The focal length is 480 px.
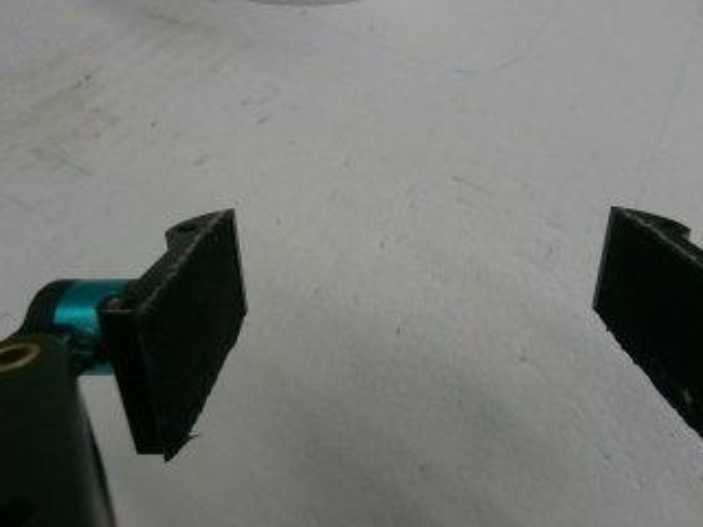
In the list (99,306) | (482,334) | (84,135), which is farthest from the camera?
(84,135)

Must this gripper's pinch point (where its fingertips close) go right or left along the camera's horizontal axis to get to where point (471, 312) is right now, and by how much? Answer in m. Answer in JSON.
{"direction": "right", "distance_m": 0.021}

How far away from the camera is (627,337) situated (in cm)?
9.0

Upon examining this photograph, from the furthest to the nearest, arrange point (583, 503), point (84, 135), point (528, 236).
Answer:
point (84, 135) → point (528, 236) → point (583, 503)

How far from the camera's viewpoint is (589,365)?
0.443 feet

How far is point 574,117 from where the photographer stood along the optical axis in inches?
7.88

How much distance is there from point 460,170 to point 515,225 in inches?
1.26

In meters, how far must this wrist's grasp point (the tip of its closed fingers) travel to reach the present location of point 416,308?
0.037

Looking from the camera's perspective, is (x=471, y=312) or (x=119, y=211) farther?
(x=119, y=211)

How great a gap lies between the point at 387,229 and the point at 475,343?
5.0 cm

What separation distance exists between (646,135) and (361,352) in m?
0.155

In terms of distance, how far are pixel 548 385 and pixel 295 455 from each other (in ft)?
0.236

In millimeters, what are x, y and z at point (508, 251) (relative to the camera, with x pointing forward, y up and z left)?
(159, 4, -53)

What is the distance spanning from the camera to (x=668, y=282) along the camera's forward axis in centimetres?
7.8

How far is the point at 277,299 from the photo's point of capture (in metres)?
0.150

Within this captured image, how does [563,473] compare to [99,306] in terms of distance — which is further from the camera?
[563,473]

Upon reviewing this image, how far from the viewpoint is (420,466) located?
0.121 metres

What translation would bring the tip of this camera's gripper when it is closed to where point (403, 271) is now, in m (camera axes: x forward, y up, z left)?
(0.044, 0.004, -0.001)

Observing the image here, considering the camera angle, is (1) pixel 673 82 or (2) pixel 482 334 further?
(1) pixel 673 82

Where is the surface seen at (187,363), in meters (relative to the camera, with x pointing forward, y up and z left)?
(0.082, -0.017, 0.027)

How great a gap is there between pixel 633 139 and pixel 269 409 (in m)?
0.178

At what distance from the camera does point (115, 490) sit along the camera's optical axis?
0.120 m

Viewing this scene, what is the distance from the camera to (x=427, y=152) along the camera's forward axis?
0.188m

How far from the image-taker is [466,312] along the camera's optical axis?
0.146 meters

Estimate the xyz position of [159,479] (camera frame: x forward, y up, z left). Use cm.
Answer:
(12.1, -5.4, 4.8)

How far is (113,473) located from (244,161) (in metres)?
0.113

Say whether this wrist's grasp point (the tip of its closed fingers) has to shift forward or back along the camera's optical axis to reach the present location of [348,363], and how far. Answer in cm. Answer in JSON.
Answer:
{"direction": "forward", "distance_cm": 2.6}
